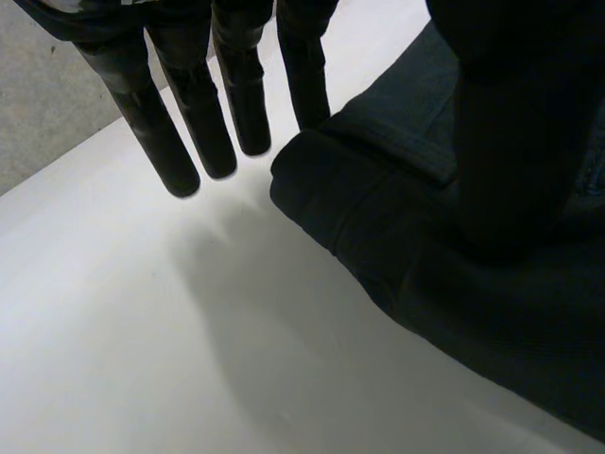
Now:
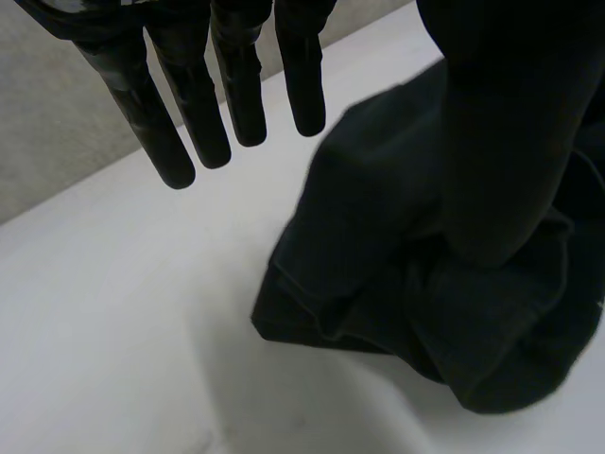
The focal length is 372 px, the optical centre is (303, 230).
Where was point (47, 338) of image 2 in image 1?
out of view
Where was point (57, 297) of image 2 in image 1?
out of view
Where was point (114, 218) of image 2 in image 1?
[23, 254]
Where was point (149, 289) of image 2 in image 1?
[51, 402]
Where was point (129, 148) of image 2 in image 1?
[60, 148]
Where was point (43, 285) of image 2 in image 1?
out of view
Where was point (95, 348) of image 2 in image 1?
out of view
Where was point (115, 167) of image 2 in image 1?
[42, 175]
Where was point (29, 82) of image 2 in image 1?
out of view
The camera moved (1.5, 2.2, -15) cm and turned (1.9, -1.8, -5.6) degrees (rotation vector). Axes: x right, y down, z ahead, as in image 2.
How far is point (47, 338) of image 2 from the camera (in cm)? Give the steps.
In image 1: out of view, so can't triangulate
Estimated depth ≈ 32.4 cm
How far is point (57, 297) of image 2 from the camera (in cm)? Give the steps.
In image 1: out of view, so can't triangulate
Estimated depth ≈ 36.6 cm
